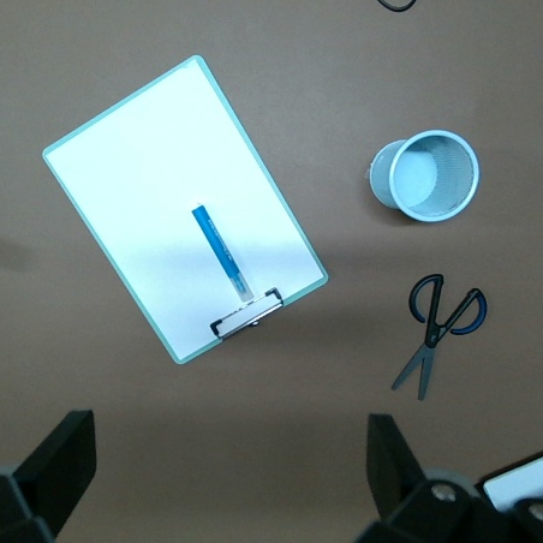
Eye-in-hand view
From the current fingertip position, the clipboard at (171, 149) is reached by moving 9.7 cm to the left, 14.1 cm up and 40.5 cm forward.
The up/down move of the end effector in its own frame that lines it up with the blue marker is 2.0 cm up.
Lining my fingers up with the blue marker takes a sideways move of 3.8 cm to the left.
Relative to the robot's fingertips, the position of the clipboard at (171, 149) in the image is higher.
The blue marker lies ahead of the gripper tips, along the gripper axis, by 39.8 cm.
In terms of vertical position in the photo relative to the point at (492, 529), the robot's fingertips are further up.
